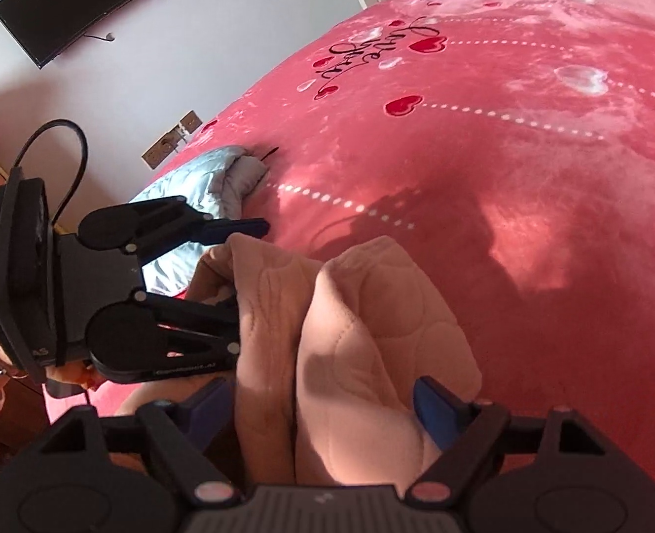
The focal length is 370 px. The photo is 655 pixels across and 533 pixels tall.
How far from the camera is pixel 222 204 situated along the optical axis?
15.18 inches

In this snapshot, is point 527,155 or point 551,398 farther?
point 527,155

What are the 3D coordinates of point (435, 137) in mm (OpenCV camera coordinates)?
(116, -141, 372)

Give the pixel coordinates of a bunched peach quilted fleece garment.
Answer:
(351, 326)

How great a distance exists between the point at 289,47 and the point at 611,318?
6.387 ft

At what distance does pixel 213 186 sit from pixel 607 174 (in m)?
0.400

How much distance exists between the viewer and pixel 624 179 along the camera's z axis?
0.234 metres

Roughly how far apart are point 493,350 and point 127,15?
1.701 m

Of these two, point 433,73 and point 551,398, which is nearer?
point 551,398

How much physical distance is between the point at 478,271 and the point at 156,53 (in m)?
1.600

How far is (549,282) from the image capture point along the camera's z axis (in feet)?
0.731

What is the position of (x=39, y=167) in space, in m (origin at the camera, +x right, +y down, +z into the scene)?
(-1.099, -0.410, 1.059)

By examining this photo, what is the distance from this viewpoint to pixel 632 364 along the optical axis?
0.525 ft

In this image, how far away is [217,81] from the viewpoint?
1498 millimetres

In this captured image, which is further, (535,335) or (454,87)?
(454,87)

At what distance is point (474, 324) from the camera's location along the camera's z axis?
230 mm

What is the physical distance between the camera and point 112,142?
1.262 m

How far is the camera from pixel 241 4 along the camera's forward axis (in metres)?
1.426
